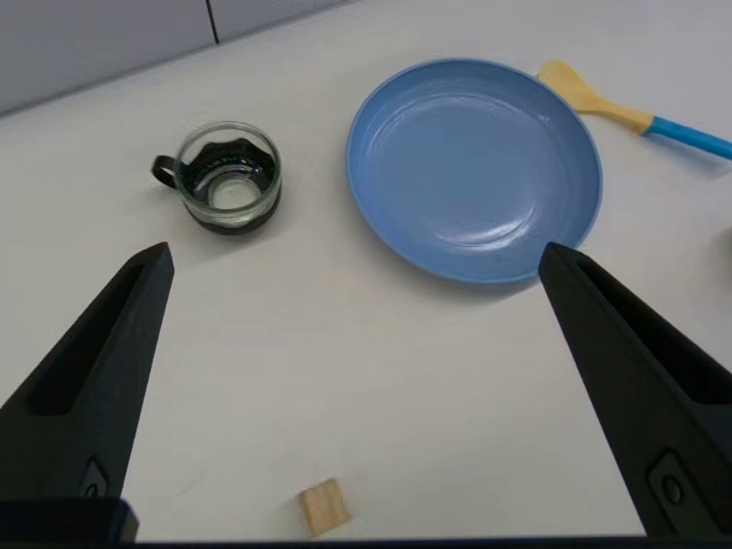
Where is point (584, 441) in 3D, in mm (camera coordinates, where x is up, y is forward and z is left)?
(-116, 352, -151)

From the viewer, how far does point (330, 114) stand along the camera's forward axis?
42.7cm

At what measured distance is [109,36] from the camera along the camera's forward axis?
38.6 centimetres

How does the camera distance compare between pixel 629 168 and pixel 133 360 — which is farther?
pixel 629 168

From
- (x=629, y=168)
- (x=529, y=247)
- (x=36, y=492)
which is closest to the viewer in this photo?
(x=36, y=492)

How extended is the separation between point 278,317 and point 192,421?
9.4 cm

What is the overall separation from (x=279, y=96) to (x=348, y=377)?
0.25 metres

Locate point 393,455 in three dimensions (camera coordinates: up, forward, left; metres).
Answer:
(-0.124, 0.336, -0.018)

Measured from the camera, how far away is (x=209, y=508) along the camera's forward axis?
12.31 inches

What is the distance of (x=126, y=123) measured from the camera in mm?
407

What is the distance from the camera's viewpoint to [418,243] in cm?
38.5

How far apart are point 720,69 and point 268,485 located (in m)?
0.53

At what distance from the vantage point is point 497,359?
1.200 ft

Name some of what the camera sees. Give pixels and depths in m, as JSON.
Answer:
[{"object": "spoon", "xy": [640, 117], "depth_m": 0.441}]

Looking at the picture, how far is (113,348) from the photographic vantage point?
8.1 cm

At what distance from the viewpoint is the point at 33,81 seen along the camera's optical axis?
0.39 meters

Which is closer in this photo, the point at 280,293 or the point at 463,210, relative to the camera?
the point at 280,293

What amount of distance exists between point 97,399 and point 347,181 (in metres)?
0.35
